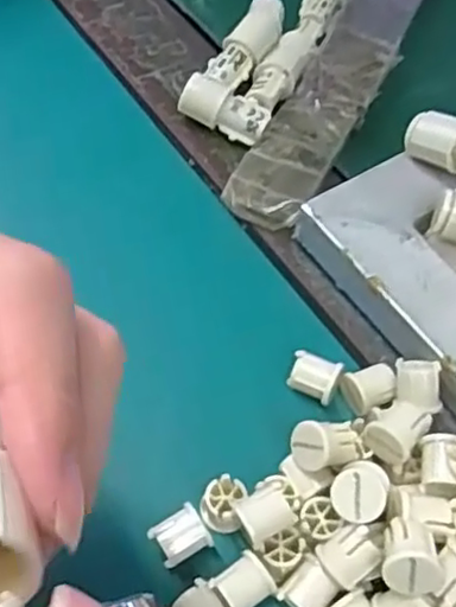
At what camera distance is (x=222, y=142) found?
13.37 inches

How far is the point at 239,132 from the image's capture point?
0.335m

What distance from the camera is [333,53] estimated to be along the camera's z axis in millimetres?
362

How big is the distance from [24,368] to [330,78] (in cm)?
26.9

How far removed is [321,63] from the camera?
13.82 inches

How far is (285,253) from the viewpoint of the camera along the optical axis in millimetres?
313

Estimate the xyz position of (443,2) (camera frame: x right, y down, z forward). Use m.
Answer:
(0.116, -0.164, 0.425)

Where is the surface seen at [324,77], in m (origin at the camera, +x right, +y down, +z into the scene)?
(0.043, -0.103, 0.350)

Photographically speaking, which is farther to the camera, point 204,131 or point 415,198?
point 204,131

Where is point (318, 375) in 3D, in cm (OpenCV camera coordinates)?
(3.2, 2.6, 27.2)

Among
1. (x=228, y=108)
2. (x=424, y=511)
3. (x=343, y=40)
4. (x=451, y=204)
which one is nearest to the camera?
(x=424, y=511)

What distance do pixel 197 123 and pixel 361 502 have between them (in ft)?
0.617

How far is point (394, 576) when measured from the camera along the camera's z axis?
0.220 meters

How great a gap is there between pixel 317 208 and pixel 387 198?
0.027 metres

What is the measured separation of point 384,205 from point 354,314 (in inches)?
1.71

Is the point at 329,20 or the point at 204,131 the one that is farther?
the point at 329,20

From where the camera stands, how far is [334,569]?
9.03 inches

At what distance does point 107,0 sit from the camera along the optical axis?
1.290 feet

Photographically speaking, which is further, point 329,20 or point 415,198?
point 329,20

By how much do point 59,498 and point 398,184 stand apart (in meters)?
0.226

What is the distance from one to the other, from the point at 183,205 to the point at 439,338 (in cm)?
13.8

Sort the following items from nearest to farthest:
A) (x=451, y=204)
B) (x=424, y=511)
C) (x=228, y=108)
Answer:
(x=424, y=511)
(x=451, y=204)
(x=228, y=108)

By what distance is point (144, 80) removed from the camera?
359 mm
